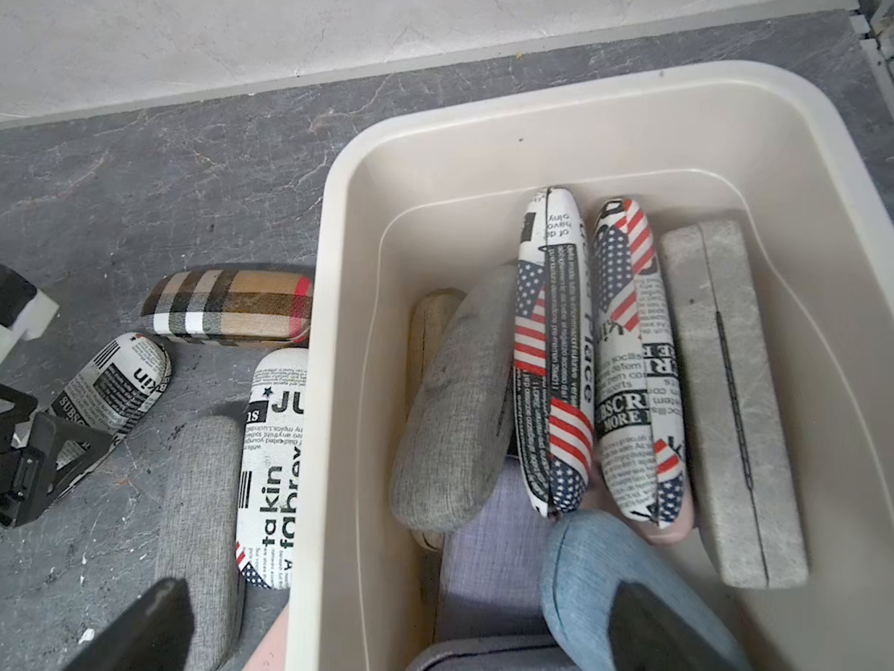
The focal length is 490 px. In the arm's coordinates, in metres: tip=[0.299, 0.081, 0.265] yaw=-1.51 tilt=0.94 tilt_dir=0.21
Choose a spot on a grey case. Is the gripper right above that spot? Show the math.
Grey case: at (742, 477)
Going straight down, the gripper lands at: (472, 592)
Gap right in the image: about 0.126 m
Gap up in the image: about 0.045 m
Image right, in the arm's axes = (cos(yaw), sin(yaw)) = (cos(-1.51), sin(-1.51)) = (0.061, -0.998)
Image up, in the arm's axes = (-sin(yaw), cos(yaw)) = (0.998, 0.061)
Move = gap right * image right + gap up * image up = 0.126 * (0.061, -0.998) + 0.045 * (0.998, 0.061) = (0.053, -0.123) m
Goal = tip + move = (0.299, 0.081) + (0.053, -0.123) = (0.352, -0.042) m
Length of the move = sqrt(0.053^2 + (-0.123)^2) = 0.134 m
Lined up (within 0.02 m)? 0.134 >= 0.02, so no
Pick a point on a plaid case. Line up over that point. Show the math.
Plaid case: at (232, 308)
Going straight down, the gripper lands at: (472, 592)
Gap right in the image: about -0.191 m
Gap up in the image: about 0.192 m
Image right, in the arm's axes = (cos(yaw), sin(yaw)) = (cos(-1.51), sin(-1.51)) = (0.061, -0.998)
Image up, in the arm's axes = (-sin(yaw), cos(yaw)) = (0.998, 0.061)
Move = gap right * image right + gap up * image up = -0.191 * (0.061, -0.998) + 0.192 * (0.998, 0.061) = (0.180, 0.202) m
Goal = tip + move = (0.299, 0.081) + (0.180, 0.202) = (0.479, 0.283) m
Length of the move = sqrt(0.180^2 + 0.202^2) = 0.271 m
Lined up to begin with (within 0.02 m)? 0.271 >= 0.02, so no
